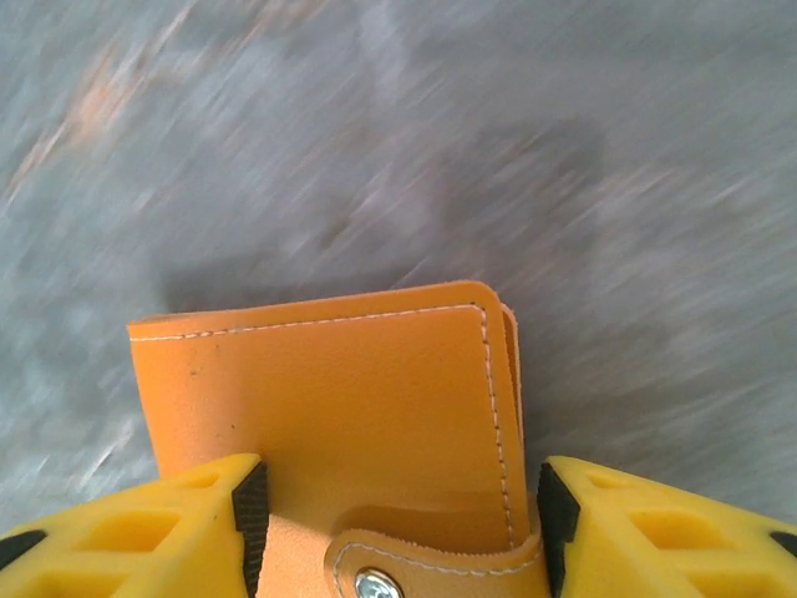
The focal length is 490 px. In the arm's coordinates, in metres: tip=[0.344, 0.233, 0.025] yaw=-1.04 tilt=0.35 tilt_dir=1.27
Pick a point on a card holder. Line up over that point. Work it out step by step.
Card holder: pixel (336, 399)
Spot straight below the gripper: (405, 478)
Gap right in the picture ≈ -0.010 m
Gap up in the picture ≈ 0.018 m
Picture right, in the arm's axes = (cos(yaw), sin(yaw)) = (cos(-1.04), sin(-1.04)) = (0.506, -0.862)
Picture up, in the arm's axes = (-sin(yaw), cos(yaw)) = (0.862, 0.506)
Move = gap right * picture right + gap up * picture up = -0.010 * (0.506, -0.862) + 0.018 * (0.862, 0.506) = (0.010, 0.018) m
New position = tip + move = (0.344, 0.233) + (0.010, 0.018) = (0.354, 0.251) m
Distance to move = sqrt(0.010^2 + 0.018^2) = 0.021 m
Lined up before moving (within 0.02 m)? 0.021 >= 0.02, so no
